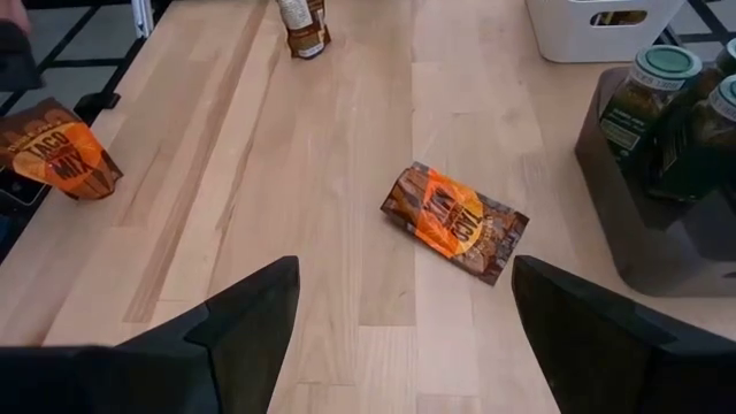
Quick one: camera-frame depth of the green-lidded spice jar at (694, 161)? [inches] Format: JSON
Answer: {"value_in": 11.7}
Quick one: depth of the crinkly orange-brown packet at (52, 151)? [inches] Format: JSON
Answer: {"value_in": 14.0}
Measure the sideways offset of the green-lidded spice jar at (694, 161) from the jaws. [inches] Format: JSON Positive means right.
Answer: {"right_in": 9.9}
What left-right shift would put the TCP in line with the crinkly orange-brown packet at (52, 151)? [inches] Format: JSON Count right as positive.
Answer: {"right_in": -12.5}
